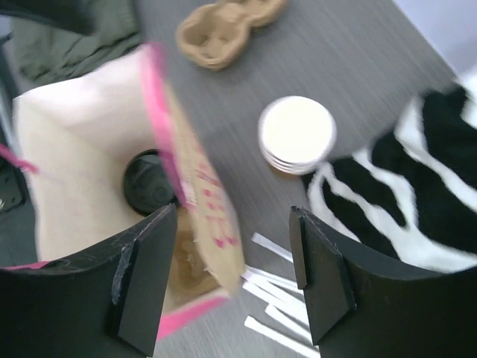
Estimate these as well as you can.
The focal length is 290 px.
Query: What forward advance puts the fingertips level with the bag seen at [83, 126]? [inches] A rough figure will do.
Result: 6 in
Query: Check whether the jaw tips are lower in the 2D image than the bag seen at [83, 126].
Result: yes
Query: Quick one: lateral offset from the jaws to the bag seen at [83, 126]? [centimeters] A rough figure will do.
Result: left 15 cm
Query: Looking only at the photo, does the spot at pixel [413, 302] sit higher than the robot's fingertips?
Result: no
